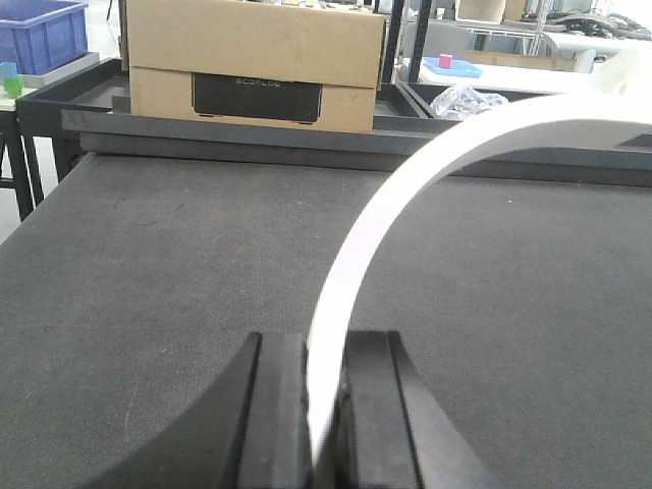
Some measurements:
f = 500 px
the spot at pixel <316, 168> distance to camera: 1.005 m
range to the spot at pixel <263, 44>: 0.920 m
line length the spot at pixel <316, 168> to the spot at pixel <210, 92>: 0.247 m
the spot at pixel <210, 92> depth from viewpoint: 0.948 m
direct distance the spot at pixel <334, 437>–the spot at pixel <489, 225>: 0.818 m
